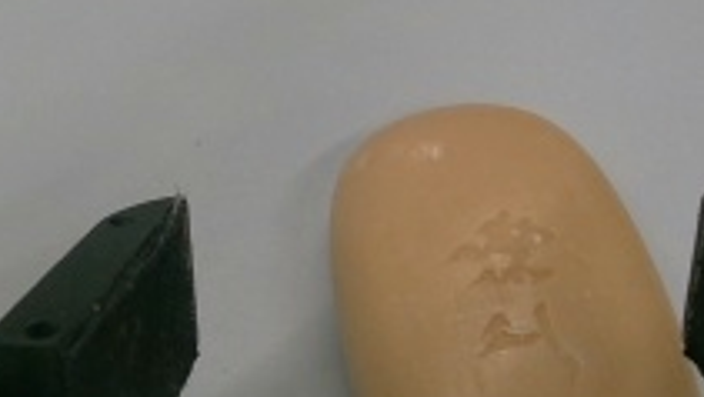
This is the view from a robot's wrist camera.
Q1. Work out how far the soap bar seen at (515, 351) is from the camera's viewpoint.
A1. approximately 11.4 centimetres

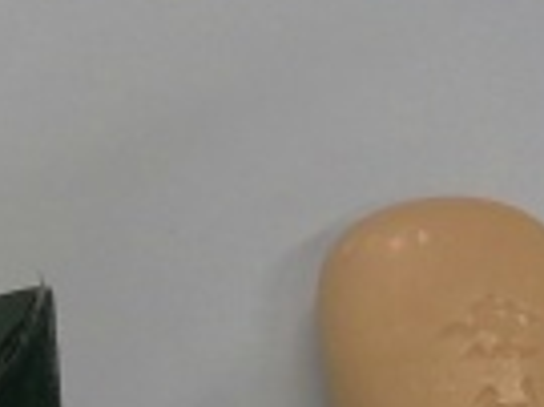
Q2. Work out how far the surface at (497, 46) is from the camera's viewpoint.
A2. approximately 23.8 centimetres

